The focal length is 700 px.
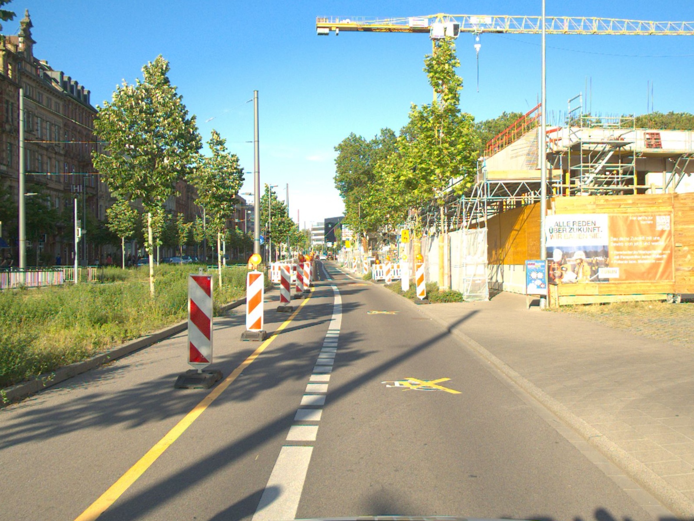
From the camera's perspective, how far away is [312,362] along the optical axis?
10068 millimetres

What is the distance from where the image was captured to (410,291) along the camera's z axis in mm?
26360

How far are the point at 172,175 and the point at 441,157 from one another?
10377 millimetres

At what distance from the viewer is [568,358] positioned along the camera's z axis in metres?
9.81

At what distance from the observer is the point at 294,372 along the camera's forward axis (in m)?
9.11

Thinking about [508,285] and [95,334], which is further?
[508,285]

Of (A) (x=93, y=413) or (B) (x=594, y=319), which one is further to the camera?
(B) (x=594, y=319)

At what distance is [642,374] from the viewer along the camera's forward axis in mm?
8267

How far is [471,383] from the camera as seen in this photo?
27.8 feet

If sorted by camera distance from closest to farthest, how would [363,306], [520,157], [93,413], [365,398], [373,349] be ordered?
1. [93,413]
2. [365,398]
3. [373,349]
4. [363,306]
5. [520,157]

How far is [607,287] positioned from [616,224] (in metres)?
1.60

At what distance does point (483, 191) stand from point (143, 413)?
1883 centimetres

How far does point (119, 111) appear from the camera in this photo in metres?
17.4

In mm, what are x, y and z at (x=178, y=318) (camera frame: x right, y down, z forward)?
(-3746, 1221, 15748)

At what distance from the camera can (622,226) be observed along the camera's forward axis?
59.4ft

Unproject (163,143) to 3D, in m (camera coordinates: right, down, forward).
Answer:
(-4.74, -2.89, 18.35)

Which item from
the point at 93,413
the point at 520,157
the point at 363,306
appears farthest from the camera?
the point at 520,157

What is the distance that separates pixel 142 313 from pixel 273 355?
18.1 ft

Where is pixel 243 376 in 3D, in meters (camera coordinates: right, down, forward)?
(-1.33, 1.42, 9.10)

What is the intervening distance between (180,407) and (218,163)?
21.1 m

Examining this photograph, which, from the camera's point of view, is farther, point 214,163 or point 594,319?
point 214,163

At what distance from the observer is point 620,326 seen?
13.5 m

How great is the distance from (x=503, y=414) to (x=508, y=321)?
28.0 ft
